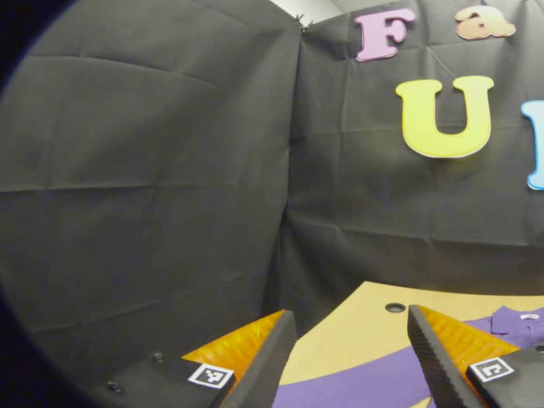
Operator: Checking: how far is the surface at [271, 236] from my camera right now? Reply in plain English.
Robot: The surface at [271, 236] sits 1109 mm from the camera.
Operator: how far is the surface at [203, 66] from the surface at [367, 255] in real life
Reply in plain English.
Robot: Straight-line distance, the surface at [367, 255] to the surface at [203, 66]: 1079 mm.
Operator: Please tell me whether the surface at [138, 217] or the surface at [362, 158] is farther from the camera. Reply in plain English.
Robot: Between the surface at [138, 217] and the surface at [362, 158], the one lying at greater depth is the surface at [362, 158].
